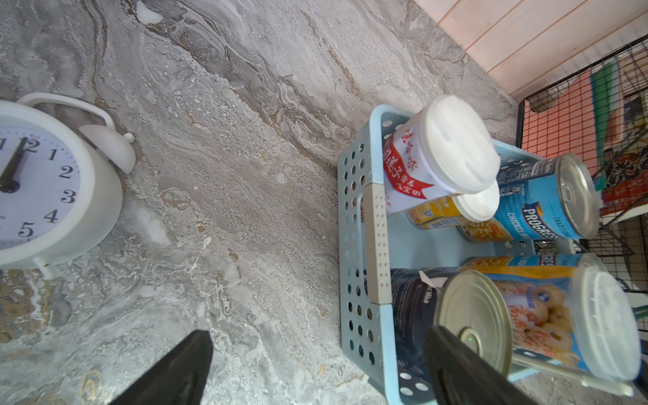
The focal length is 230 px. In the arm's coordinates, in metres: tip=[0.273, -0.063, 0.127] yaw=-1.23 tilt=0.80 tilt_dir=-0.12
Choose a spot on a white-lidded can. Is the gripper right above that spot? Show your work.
White-lidded can: pixel (453, 140)
Where the gripper would land: (264, 297)
Error right in the picture: about 0.091 m
Error up in the picture: about 0.097 m
Picture right, in the arm's axes = (cos(yaw), sin(yaw)) = (cos(-1.23), sin(-1.23)) = (0.334, -0.942)
Picture up, in the arm's axes = (-sin(yaw), cos(yaw)) = (0.942, 0.334)
Move = error right * picture right + error up * picture up = 0.091 * (0.334, -0.942) + 0.097 * (0.942, 0.334) = (0.122, -0.053) m
Goal = tip + move = (0.273, -0.063) + (0.122, -0.053) = (0.395, -0.116) m
Distance to move = sqrt(0.122^2 + (-0.053)^2) = 0.133 m
Lined up (within 0.02 m)? 0.133 >= 0.02, so no
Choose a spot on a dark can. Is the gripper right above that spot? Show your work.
Dark can: pixel (466, 301)
Where the gripper would land: (264, 297)
Error right in the picture: about 0.105 m
Error up in the picture: about 0.004 m
Picture right, in the arm's axes = (cos(yaw), sin(yaw)) = (cos(-1.23), sin(-1.23)) = (0.334, -0.942)
Picture up, in the arm's axes = (-sin(yaw), cos(yaw)) = (0.942, 0.334)
Move = error right * picture right + error up * picture up = 0.105 * (0.334, -0.942) + 0.004 * (0.942, 0.334) = (0.039, -0.098) m
Goal = tip + move = (0.273, -0.063) + (0.039, -0.098) = (0.312, -0.161) m
Distance to move = sqrt(0.039^2 + (-0.098)^2) = 0.105 m
Lined up (within 0.02 m)? 0.105 >= 0.02, so no
